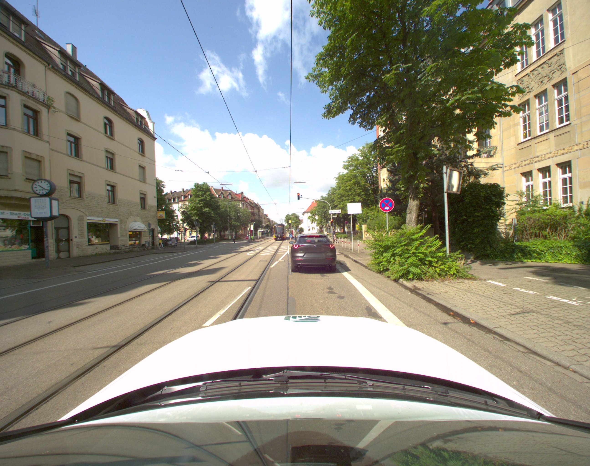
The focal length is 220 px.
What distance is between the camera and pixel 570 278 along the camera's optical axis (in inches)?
218

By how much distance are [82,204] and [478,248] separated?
28725 millimetres

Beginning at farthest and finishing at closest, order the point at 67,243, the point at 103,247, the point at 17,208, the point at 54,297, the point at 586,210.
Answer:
1. the point at 103,247
2. the point at 67,243
3. the point at 17,208
4. the point at 586,210
5. the point at 54,297

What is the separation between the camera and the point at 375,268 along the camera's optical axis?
8821 mm

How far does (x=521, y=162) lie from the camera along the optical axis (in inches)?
512

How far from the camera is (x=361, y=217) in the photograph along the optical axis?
2391 cm

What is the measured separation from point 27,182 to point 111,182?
8.79 meters

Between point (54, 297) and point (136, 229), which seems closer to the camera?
point (54, 297)

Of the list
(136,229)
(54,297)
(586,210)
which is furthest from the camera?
(136,229)

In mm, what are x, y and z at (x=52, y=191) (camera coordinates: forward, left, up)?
(12814, 14286, 2324)

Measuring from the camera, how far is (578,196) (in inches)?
414

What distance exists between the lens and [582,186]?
34.0 ft

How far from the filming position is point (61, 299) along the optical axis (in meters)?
5.97

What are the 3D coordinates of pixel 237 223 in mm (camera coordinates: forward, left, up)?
(65527, 18439, 2425)

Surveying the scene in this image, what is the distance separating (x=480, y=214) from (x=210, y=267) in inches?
473

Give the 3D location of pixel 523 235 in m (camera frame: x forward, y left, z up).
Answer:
(11.19, -11.39, -0.19)

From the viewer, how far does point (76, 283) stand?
8.51 meters

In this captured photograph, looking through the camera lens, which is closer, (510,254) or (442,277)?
(442,277)

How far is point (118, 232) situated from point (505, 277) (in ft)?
100

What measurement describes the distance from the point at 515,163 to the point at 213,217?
46831 mm

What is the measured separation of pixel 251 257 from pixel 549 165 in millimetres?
17429

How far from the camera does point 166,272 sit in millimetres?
9894

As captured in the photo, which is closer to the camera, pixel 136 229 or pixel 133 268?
pixel 133 268
